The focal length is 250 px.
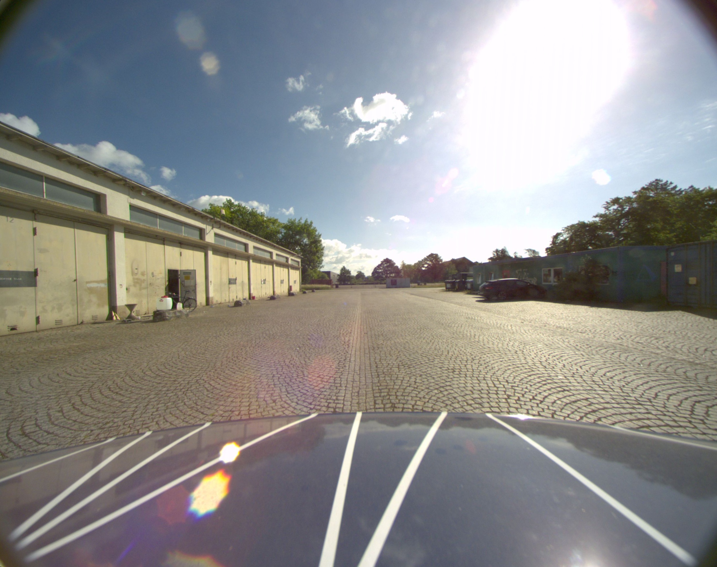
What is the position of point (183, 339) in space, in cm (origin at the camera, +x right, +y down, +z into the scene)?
(-504, 152, 719)

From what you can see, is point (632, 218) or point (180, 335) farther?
point (632, 218)

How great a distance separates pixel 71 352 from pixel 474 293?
29.0 metres

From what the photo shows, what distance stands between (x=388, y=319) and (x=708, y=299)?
1236 cm

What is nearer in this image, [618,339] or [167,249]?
[618,339]

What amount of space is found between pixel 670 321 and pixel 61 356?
18292mm

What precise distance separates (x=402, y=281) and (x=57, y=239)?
61001 millimetres

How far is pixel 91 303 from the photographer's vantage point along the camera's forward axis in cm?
905

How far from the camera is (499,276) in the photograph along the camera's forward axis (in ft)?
78.9

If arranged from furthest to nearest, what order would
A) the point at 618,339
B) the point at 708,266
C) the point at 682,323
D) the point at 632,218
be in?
the point at 632,218 > the point at 708,266 > the point at 682,323 > the point at 618,339

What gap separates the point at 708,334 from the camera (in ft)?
23.3

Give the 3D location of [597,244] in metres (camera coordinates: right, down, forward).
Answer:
(34.81, -6.15, 36.87)

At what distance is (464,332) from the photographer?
8251 mm

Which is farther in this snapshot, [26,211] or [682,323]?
[682,323]

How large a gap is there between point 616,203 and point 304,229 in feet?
152

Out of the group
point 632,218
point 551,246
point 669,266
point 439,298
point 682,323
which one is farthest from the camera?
point 551,246

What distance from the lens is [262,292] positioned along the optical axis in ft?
80.9

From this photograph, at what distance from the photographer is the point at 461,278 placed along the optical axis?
34842 mm

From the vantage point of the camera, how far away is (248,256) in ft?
70.1

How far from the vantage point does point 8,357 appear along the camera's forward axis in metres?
5.57

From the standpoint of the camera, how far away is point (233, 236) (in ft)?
61.8

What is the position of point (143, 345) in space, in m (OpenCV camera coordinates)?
(-5.64, 1.54, 6.56)

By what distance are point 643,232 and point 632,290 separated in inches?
1223
